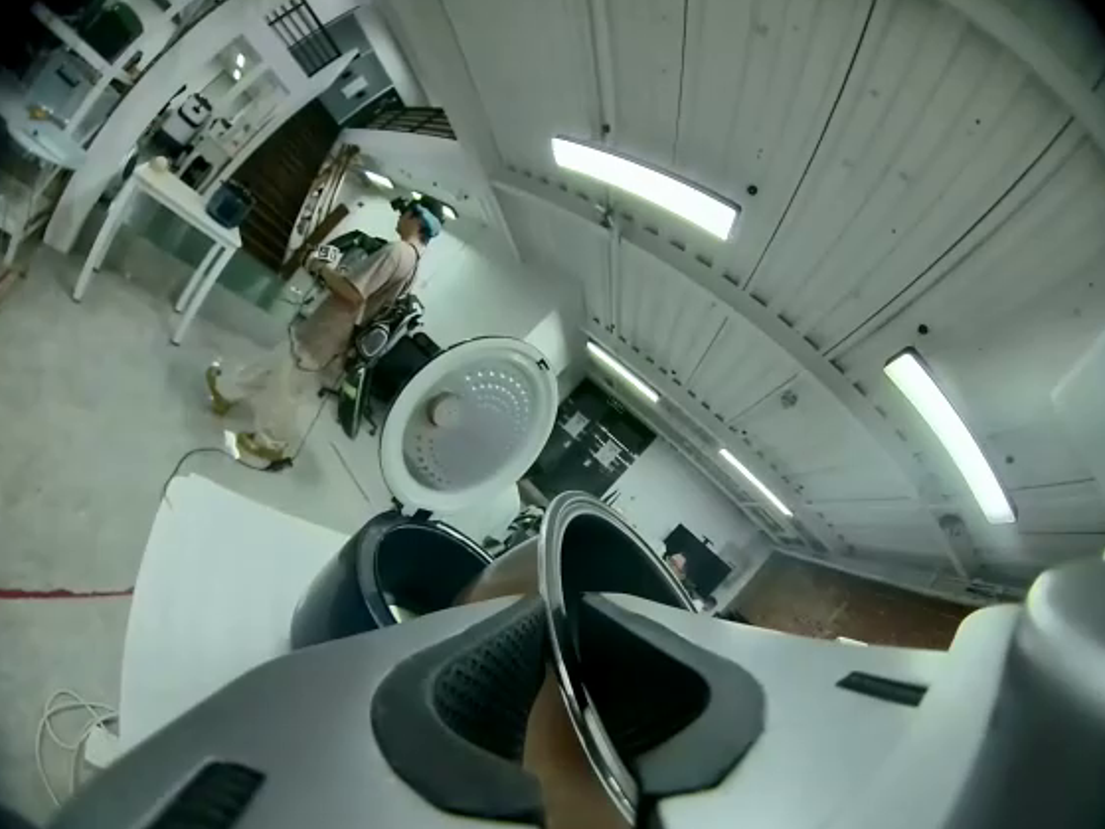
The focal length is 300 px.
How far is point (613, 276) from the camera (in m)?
2.828
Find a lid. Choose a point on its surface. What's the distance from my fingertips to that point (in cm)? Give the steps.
Where the fingertips would meet: pixel (582, 585), depth ≈ 11.0 cm
Lid: pixel (465, 430), depth ≈ 38.3 cm
Ahead = object depth - fingertip depth = 38.3 - 11.0 = 27.3 cm
Right of the fingertips ≈ -13.5 cm
Down from the fingertips ≈ -7.7 cm
Total distance = √(ahead² + right² + down²) = √(27.3² + (-13.5)² + (-7.7)²) = 31.4 cm
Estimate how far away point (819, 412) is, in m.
2.085
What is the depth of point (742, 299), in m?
1.815
